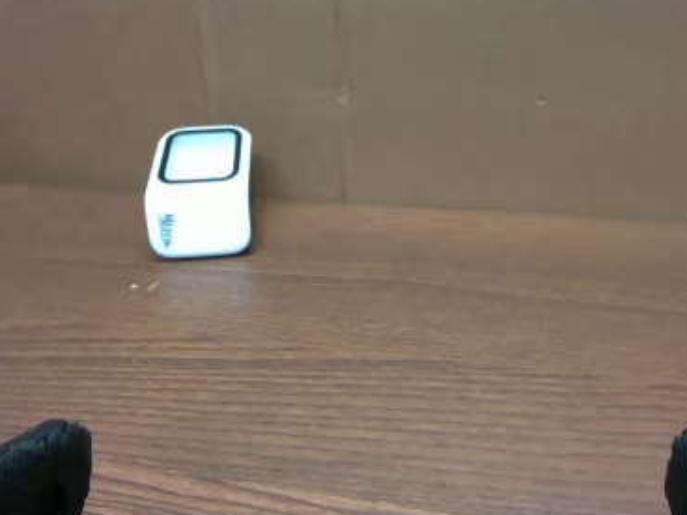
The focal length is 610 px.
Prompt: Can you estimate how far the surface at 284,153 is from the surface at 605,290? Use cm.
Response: 35.0

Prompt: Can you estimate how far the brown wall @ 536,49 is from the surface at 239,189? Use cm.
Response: 29.5

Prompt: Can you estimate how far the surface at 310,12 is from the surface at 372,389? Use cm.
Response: 37.1

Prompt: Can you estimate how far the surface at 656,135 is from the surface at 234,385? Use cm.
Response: 43.2

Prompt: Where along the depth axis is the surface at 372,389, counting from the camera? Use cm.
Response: 38.7

